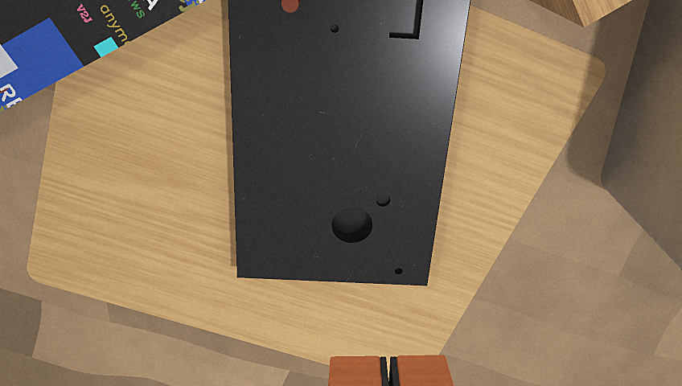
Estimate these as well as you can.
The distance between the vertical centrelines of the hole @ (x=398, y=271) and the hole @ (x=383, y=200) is 5 cm.
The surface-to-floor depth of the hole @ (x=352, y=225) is 1 cm.
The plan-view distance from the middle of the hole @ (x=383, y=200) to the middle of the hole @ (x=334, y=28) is 11 cm.
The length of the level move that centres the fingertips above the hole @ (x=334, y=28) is 3 cm.
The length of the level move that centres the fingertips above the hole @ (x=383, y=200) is 8 cm.
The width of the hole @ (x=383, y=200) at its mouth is 1 cm.
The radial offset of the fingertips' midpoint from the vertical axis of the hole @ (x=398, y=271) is 13 cm.
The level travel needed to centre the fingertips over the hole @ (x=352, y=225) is 10 cm.
